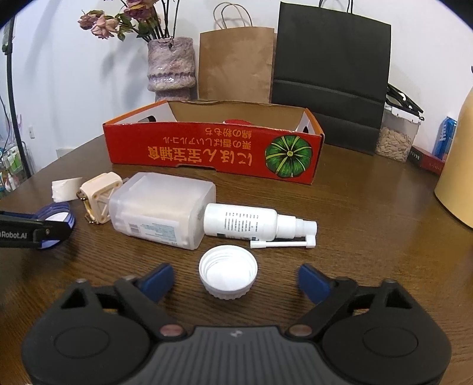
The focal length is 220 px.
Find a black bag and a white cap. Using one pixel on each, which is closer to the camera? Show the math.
Black bag: at (330, 70), depth ≈ 35.8 cm
White cap: at (227, 272), depth ≈ 14.8 cm
Compare the depths: 14.8 < 35.8
Answer: white cap
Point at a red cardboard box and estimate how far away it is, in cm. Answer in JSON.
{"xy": [213, 151], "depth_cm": 27.8}
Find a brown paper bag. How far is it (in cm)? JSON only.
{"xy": [236, 62], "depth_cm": 44.0}
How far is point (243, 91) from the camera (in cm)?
46.9
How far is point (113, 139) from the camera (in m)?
0.292
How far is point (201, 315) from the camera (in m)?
0.135
